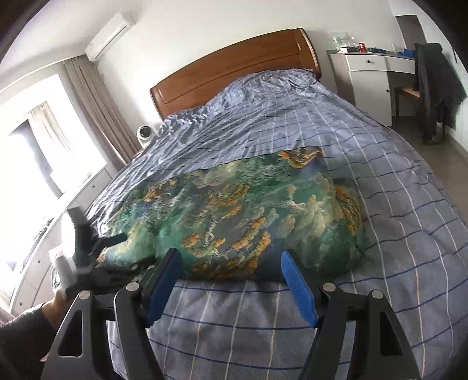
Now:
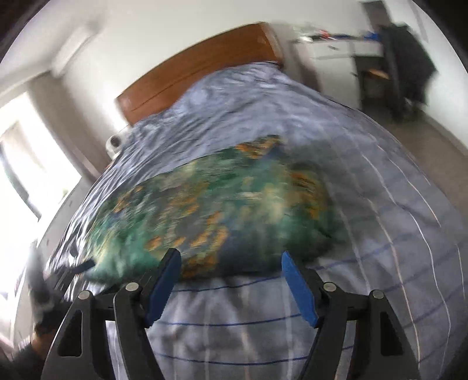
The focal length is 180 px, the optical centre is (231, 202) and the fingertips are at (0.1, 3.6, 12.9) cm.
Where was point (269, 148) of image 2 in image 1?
[310, 159]
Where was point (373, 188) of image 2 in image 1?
[404, 211]
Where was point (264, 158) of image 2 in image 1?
[306, 168]
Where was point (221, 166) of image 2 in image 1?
[262, 171]
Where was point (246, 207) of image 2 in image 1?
[289, 215]
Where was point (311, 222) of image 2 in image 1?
[350, 239]
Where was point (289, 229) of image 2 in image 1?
[330, 243]
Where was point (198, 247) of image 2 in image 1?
[239, 249]
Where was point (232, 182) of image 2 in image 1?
[275, 189]
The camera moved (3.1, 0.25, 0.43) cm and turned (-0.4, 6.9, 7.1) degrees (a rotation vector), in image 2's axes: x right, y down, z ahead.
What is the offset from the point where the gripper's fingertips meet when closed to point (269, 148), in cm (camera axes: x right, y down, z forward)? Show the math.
Match in image 1: (310, 159)
Lens distortion: too large to triangulate
Depth by eye: about 32.4 cm
Right of the camera: about 7.2 cm
Down from the camera: about -10.2 cm
From the fingertips = (right, down, depth) - fingertips = (7.2, -10.2, 32.4) - (0.1, 3.6, 12.9) = (7.1, -13.8, 19.5) cm
Between the fingers? no
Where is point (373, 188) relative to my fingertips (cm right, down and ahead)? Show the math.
Match in image 1: (404, 211)
Lens distortion: too large to triangulate
Depth by eye: about 19.7 cm
Right of the camera: about 20.4 cm
Down from the camera: about -2.0 cm
From the fingertips = (right, down, depth) - fingertips = (20.4, -2.0, 19.7) - (0.1, 3.6, 12.9) = (20.3, -5.6, 6.8) cm
Between the fingers? no
